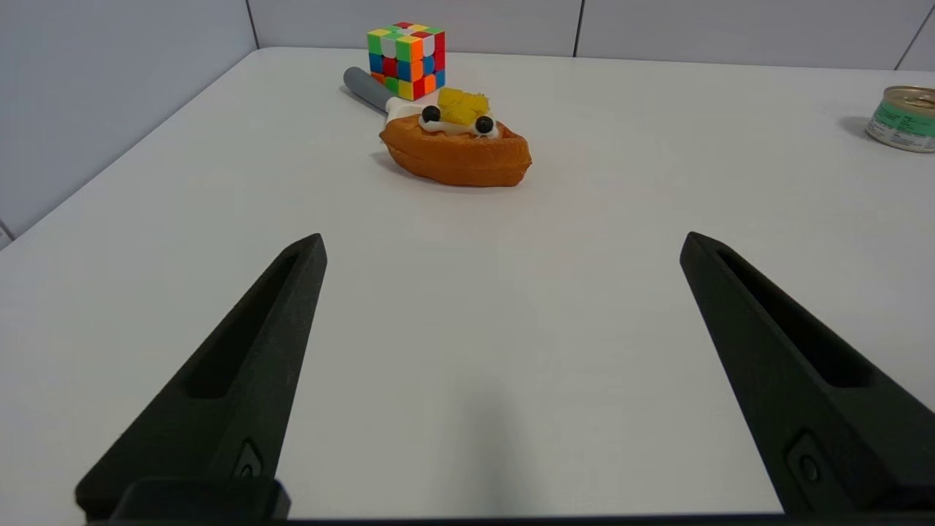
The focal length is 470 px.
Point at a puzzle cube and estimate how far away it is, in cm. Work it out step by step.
Position in the image: (404, 44)
Opposite edges: (369, 61), (445, 61)
Span in the image = 445 − 369 = 76 px
Physical span ≈ 7.5 cm
Depth = focal length × physical span / span in the image = 470 × 7.5 / 76 = 46.4 cm
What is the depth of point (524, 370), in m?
0.229
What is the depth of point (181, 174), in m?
0.357
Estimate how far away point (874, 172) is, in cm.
38.6
